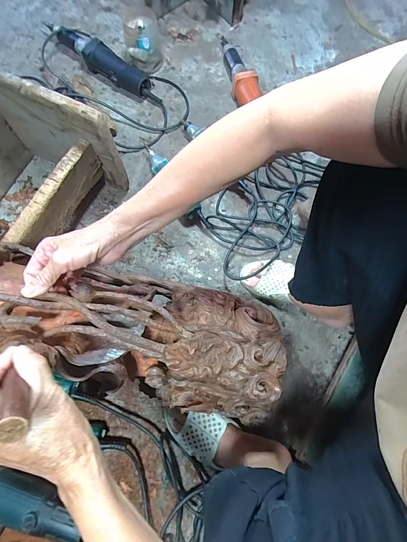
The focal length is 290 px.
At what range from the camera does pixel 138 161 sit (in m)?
0.75

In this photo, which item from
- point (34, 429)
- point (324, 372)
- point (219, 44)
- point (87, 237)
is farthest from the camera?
point (219, 44)

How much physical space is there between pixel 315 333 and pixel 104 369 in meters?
0.45

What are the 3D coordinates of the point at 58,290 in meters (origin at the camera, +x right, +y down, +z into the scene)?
(-0.185, 0.025, 0.368)

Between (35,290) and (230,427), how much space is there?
15.39 inches

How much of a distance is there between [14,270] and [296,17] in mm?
1107

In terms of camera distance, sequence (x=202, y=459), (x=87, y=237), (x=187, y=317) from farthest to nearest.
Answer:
(x=202, y=459) > (x=187, y=317) > (x=87, y=237)

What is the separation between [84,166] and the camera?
583 mm

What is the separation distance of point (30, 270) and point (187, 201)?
210 millimetres

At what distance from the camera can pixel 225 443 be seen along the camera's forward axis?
49.7 cm

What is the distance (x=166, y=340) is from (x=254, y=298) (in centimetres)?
28.6

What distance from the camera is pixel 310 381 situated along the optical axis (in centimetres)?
58.9

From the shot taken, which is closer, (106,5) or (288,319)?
(288,319)

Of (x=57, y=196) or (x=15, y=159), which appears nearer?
(x=57, y=196)

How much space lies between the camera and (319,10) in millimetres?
916

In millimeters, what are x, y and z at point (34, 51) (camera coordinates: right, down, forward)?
(-508, -664, 871)

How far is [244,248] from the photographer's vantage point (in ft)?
2.22

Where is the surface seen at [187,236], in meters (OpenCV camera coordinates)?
(-0.039, -0.083, 0.694)

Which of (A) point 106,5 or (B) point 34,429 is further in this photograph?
(A) point 106,5

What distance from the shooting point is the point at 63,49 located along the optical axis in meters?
0.87

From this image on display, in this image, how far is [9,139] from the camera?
0.66 m

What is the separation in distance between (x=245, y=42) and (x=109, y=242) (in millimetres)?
899

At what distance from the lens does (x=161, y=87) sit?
0.81 meters
